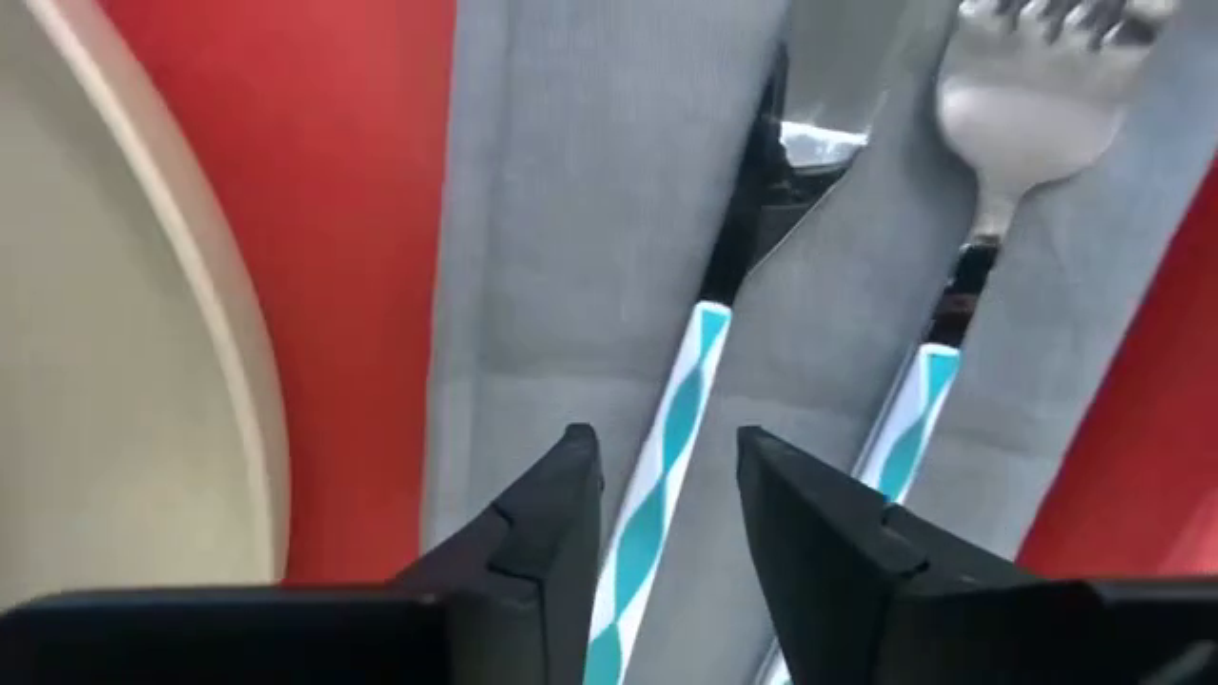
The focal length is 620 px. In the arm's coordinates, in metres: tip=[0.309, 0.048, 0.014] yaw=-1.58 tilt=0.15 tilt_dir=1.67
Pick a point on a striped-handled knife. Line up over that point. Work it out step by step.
Striped-handled knife: at (687, 381)
Where the gripper would land: (683, 425)
Offset right in the picture ≈ 0.000 m
Offset up in the picture ≈ 0.008 m
Picture right, in the arm's axes = (cos(yaw), sin(yaw)) = (cos(-1.58), sin(-1.58)) = (-0.009, -1.000)
Picture up, in the arm's axes = (-sin(yaw), cos(yaw)) = (1.000, -0.009)
Move = offset right · picture right + offset up · picture up = 0.000 · (-0.009, -1.000) + 0.008 · (1.000, -0.009) = (0.008, 0.000) m
New position = tip + move = (0.309, 0.048) + (0.008, 0.000) = (0.317, 0.048) m
Distance to move = √(0.008² + 0.000²) = 0.008 m
Lined up to begin with (within 0.02 m)? 0.008 < 0.02, so yes
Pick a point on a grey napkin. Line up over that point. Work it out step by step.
Grey napkin: at (552, 227)
Where the gripper would land: (683, 425)
Offset right in the picture ≈ -0.025 m
Offset up in the picture ≈ 0.036 m
Picture right, in the arm's axes = (cos(yaw), sin(yaw)) = (cos(-1.58), sin(-1.58)) = (-0.009, -1.000)
Picture up, in the arm's axes = (-sin(yaw), cos(yaw)) = (1.000, -0.009)
Move = offset right · picture right + offset up · picture up = -0.025 · (-0.009, -1.000) + 0.036 · (1.000, -0.009) = (0.036, 0.025) m
New position = tip + move = (0.309, 0.048) + (0.036, 0.025) = (0.345, 0.073) m
Distance to move = √(0.036² + 0.025²) = 0.044 m
Lined up to begin with (within 0.02 m)? 0.044 ≥ 0.02, so no
